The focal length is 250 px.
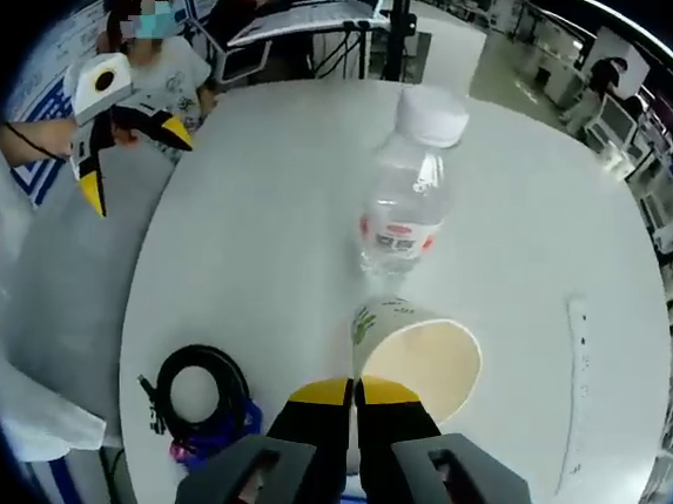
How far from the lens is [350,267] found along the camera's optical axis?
0.799 feet

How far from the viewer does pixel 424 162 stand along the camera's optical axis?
0.109 meters

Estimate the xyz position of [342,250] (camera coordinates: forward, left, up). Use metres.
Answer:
(0.251, -0.006, 0.001)

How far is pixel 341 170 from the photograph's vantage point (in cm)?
30.0

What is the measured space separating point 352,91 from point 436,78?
1639 millimetres

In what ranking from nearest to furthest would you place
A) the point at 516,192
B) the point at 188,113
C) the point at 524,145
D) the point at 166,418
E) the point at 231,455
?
the point at 231,455, the point at 166,418, the point at 516,192, the point at 524,145, the point at 188,113

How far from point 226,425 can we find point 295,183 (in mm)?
273

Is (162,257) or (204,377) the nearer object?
(204,377)

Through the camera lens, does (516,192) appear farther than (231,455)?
Yes

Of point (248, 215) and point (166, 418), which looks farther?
point (248, 215)

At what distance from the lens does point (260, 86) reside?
0.427m

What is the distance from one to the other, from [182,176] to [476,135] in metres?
0.479

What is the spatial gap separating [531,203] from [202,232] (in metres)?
0.452

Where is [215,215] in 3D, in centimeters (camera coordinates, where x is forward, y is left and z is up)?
(27.7, 14.8, 4.6)

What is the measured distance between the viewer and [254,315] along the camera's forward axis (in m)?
0.224

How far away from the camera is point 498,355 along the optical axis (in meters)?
0.198

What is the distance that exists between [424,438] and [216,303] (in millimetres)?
229

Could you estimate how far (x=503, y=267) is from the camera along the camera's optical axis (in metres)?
0.240

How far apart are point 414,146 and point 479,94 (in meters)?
2.900

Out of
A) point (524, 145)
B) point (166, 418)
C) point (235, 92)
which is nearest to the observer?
point (166, 418)

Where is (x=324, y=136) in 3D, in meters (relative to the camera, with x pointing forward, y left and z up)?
(0.332, 0.019, 0.166)

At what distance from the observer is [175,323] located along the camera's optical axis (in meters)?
0.220

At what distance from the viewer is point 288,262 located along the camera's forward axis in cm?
24.7
